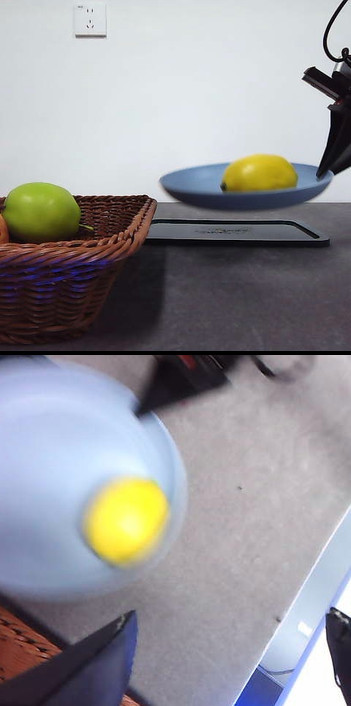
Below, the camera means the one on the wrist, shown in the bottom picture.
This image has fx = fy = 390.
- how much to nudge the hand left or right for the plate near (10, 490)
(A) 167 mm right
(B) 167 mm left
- (B)
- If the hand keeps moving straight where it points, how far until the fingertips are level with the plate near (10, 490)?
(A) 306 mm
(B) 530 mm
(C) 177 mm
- (C)
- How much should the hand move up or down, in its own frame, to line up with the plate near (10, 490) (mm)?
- 4 mm up
